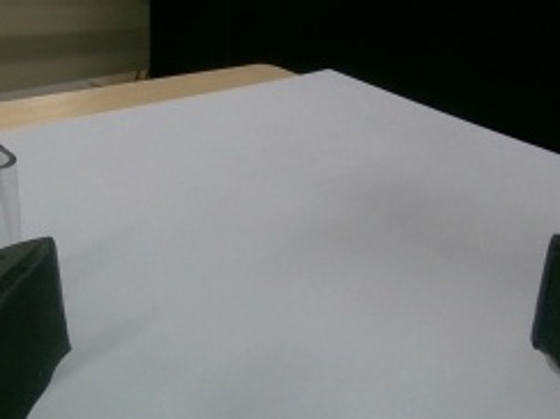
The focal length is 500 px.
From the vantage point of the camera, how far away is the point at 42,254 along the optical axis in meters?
0.074

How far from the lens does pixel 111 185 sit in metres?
0.314

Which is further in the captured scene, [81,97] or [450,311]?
[81,97]

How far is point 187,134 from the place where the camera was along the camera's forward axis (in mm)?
408

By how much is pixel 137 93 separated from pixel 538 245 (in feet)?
1.310

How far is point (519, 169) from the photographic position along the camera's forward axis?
0.487 m

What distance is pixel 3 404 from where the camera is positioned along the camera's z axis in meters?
0.061

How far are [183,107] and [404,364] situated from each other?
31.5 centimetres

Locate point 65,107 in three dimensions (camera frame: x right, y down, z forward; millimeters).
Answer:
(-202, -97, 460)

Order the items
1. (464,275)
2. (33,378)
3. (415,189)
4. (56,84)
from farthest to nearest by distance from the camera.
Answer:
(56,84)
(415,189)
(464,275)
(33,378)

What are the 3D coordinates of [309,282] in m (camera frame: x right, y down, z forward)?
(0.016, 0.039, 0.270)

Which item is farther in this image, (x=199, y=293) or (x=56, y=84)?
(x=56, y=84)

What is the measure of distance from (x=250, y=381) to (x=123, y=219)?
0.425 feet

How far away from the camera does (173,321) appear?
22.4 cm

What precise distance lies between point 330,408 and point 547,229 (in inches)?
10.50

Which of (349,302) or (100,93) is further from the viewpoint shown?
(100,93)

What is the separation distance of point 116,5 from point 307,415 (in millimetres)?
1853

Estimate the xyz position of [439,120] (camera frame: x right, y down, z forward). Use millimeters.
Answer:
(178, -100, 577)

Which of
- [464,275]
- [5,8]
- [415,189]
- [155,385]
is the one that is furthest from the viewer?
[5,8]

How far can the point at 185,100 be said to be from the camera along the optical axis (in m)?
0.472

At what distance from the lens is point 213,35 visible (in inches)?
61.35

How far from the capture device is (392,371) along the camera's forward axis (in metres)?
0.225

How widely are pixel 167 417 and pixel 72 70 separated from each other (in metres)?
1.760
